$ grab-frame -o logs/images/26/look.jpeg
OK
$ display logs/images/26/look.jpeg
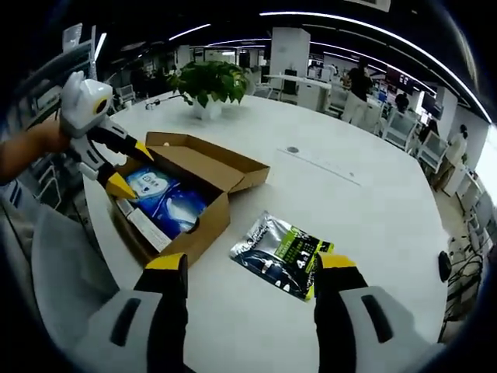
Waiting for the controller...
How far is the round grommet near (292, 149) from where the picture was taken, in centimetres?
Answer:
52.4 centimeters.
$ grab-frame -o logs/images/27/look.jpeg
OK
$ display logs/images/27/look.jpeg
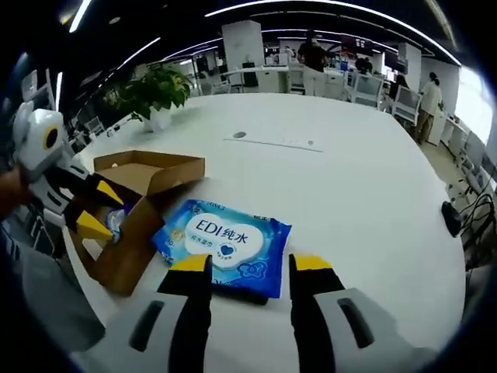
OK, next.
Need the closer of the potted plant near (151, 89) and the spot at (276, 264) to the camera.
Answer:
The spot at (276, 264).
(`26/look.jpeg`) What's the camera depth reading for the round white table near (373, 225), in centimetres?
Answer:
30.2 centimeters.
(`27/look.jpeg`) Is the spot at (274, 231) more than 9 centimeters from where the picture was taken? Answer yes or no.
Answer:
Yes.
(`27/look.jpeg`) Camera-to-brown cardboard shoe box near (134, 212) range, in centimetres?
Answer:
18.6 centimeters.
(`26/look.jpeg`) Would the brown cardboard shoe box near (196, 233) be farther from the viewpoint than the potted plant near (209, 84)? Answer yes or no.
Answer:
No.
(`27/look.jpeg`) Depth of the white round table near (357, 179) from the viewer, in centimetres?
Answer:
30.1 centimeters.
